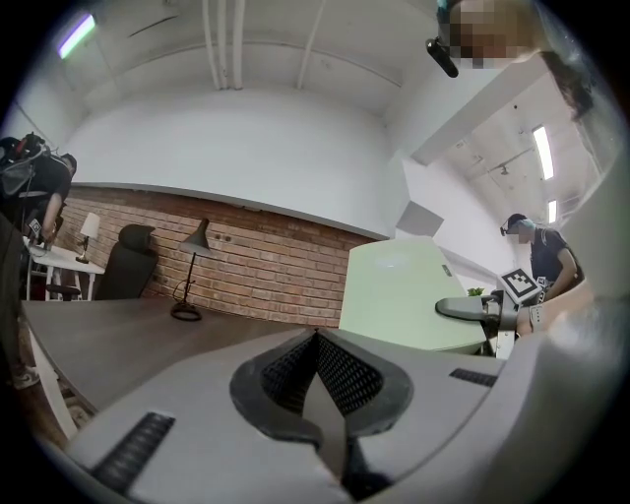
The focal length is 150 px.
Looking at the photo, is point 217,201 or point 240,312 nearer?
point 240,312

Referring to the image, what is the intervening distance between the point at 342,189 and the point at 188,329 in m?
1.15

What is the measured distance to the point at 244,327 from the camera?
620 mm

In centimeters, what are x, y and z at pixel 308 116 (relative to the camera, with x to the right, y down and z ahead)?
(-5.7, -124.8, 109.7)

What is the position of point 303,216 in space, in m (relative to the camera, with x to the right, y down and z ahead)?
(-0.071, -0.223, 0.925)

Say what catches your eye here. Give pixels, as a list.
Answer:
- black office chair (123, 260)
- small white side table (60, 258)

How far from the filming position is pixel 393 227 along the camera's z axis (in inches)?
39.12

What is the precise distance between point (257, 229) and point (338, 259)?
0.58 m

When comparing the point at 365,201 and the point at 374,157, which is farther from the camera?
the point at 374,157

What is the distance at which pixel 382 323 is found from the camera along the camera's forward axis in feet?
0.78

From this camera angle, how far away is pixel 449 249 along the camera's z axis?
3.861 ft

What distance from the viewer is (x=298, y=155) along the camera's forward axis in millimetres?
970

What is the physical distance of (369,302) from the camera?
28.2 cm

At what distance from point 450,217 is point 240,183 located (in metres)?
2.06

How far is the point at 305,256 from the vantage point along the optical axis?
0.97 m

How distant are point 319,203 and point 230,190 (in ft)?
1.83

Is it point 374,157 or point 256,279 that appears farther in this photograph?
point 374,157

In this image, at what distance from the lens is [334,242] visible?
3.418 feet
